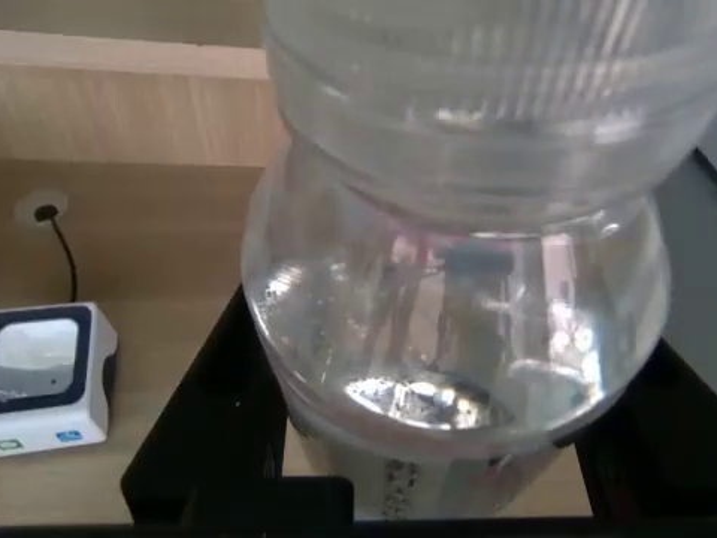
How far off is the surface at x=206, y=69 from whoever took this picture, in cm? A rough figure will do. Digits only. 38
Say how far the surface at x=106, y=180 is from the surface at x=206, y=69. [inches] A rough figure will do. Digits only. 12
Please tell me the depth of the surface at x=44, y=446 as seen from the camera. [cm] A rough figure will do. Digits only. 42
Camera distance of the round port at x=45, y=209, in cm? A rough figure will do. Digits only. 58
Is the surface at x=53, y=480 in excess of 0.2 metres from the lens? yes
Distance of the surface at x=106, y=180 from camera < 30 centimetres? no
